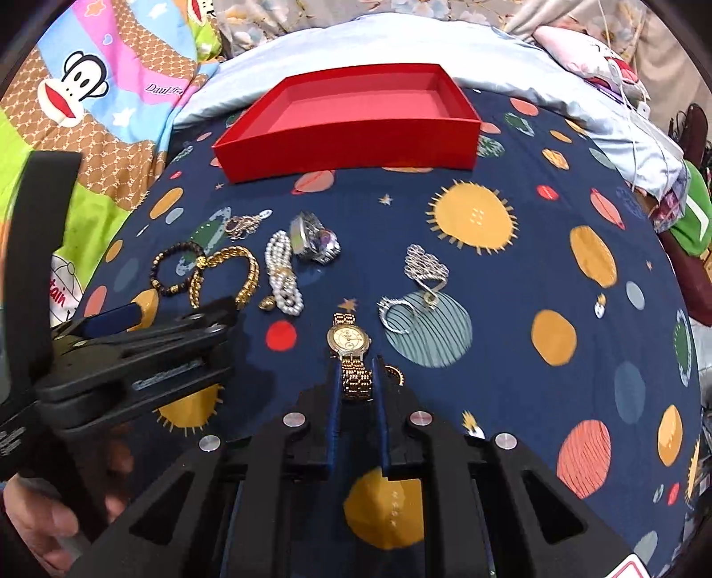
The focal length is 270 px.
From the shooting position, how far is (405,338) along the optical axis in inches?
5.91

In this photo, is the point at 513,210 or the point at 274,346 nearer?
the point at 274,346

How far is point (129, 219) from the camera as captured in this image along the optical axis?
271 millimetres

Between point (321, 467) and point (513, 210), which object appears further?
point (513, 210)

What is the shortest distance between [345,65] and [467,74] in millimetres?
208

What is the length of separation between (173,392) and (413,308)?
133mm

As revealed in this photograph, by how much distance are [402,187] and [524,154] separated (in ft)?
0.510

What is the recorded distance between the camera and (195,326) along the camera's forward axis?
10.7cm

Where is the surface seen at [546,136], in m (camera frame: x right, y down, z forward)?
(0.242, -0.210, 0.245)

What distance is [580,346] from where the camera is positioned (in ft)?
0.423

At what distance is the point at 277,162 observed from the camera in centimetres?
22.3

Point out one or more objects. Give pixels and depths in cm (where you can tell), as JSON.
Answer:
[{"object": "light blue pillow", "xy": [445, 45]}, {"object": "silver watch", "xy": [316, 242], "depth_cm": 17.6}, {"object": "gold watch", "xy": [352, 351], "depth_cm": 12.2}, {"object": "dark bead bracelet", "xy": [171, 270]}, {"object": "silver ring", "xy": [395, 314]}, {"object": "small gold charm", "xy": [266, 303], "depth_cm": 16.9}]

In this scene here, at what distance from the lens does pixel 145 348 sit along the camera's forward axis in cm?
8.1

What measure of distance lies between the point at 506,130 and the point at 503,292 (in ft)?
0.772

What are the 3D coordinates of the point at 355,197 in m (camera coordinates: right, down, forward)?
(-0.001, -0.082, 0.210)

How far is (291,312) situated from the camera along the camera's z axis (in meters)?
0.163

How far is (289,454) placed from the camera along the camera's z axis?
65 millimetres

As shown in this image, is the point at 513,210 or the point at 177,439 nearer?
the point at 177,439
